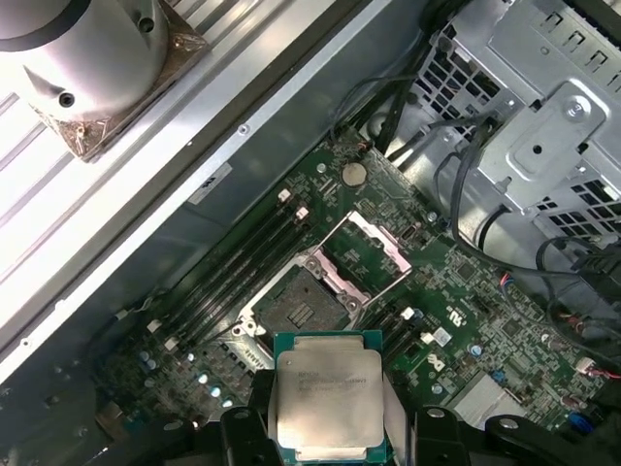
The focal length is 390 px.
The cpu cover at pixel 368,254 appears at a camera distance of 32.0 centimeters.
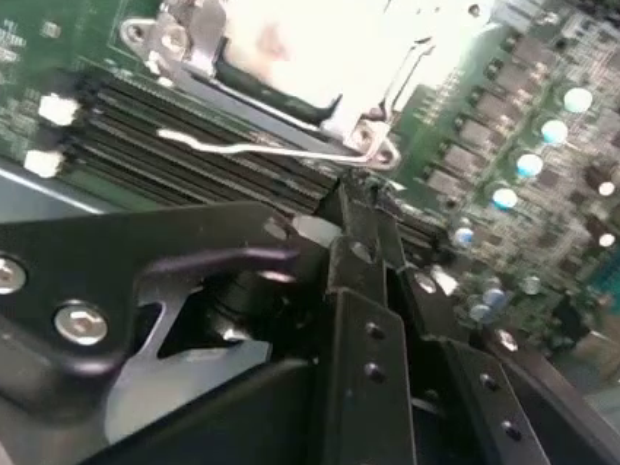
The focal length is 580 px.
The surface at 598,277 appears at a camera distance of 23.2 centimeters.
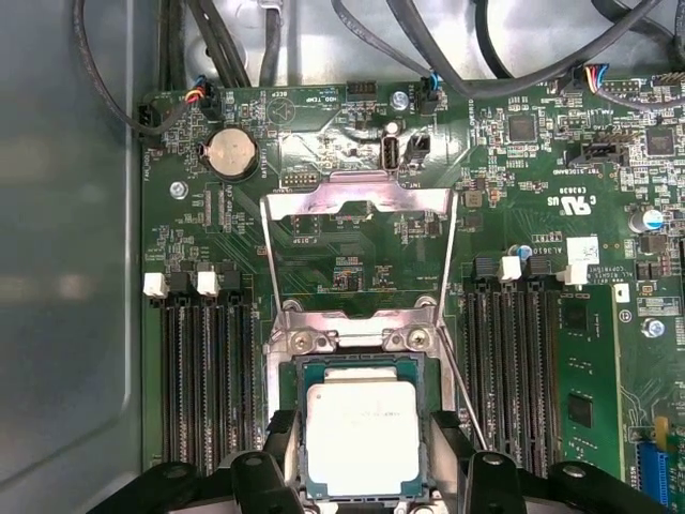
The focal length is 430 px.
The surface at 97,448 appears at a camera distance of 14.8 centimeters.
